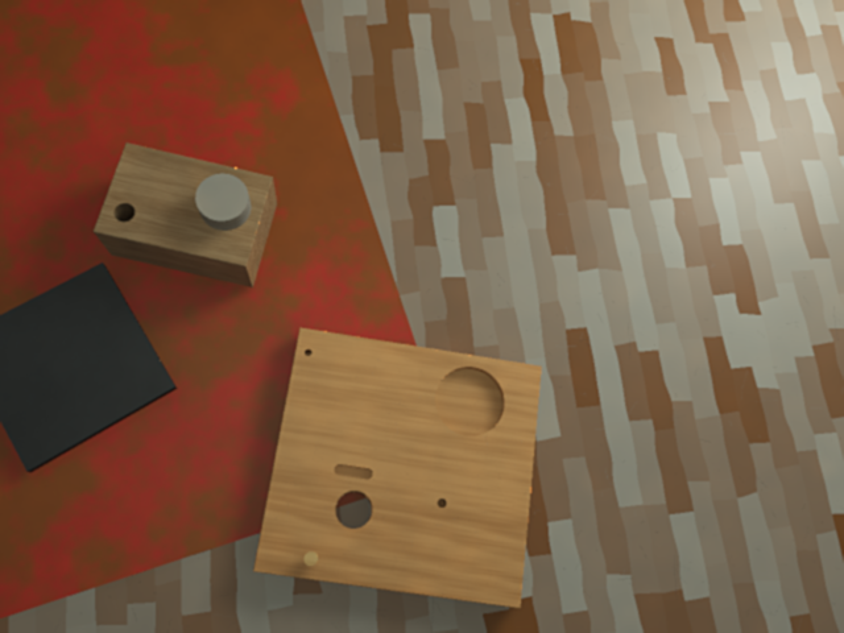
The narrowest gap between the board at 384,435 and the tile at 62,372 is 77 millimeters.
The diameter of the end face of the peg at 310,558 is 9 millimeters.
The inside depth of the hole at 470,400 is 7 millimeters.
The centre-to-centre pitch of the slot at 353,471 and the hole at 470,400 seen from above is 94 millimeters.
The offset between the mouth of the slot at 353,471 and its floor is 5 millimeters.
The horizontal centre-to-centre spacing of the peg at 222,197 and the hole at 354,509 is 221 millimeters.
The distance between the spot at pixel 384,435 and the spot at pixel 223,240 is 172 millimeters.
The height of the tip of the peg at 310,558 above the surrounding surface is 14 millimeters.
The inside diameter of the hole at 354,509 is 25 millimeters.
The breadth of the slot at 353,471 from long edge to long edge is 7 millimeters.
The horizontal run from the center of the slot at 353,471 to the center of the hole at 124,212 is 232 millimeters.
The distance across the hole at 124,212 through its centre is 14 millimeters.
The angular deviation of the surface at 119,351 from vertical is 90°.
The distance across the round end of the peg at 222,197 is 35 millimeters.
